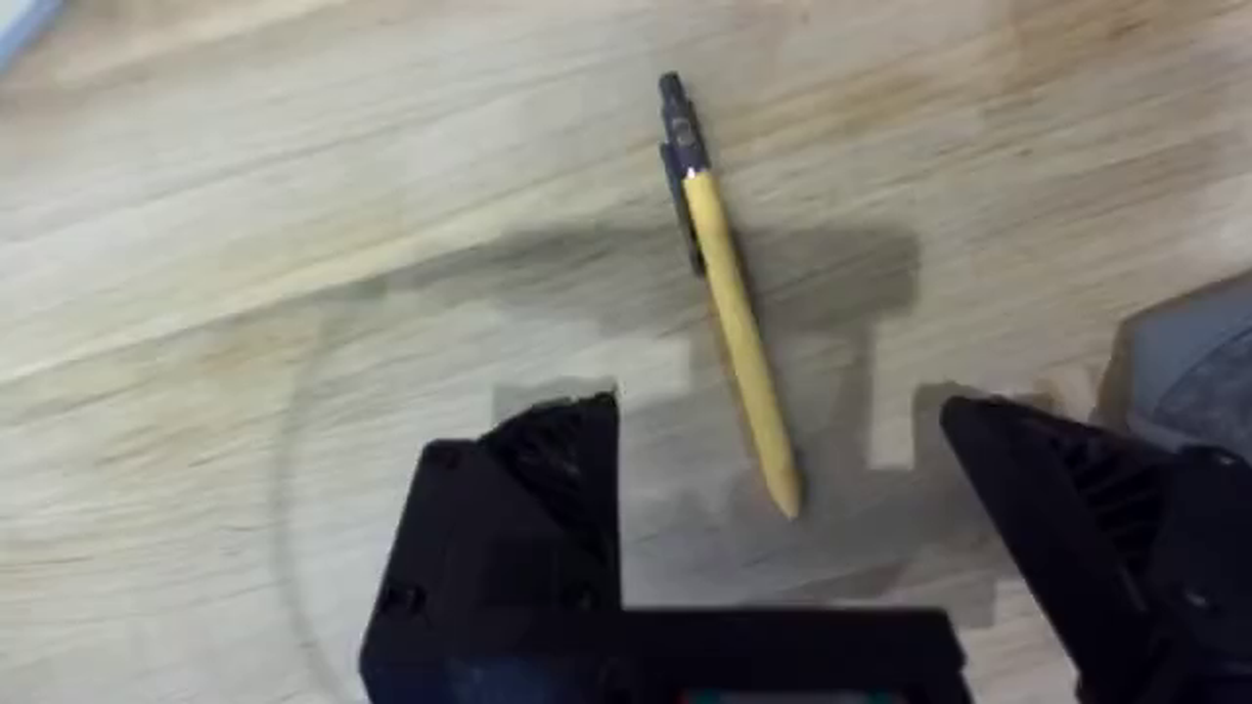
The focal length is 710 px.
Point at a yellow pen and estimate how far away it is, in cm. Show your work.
Pixel: (697, 202)
Edge pixels: (661, 77), (789, 516)
Span in the image = √((789 − 661)² + (516 − 77)²) = 457 px
Actual span ≈ 14.7 cm
Depth = focal length × actual span / span in the image = 710 × 14.7 / 457 = 22.8 cm
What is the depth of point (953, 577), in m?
0.231
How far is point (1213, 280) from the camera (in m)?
0.226
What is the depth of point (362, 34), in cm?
24.0
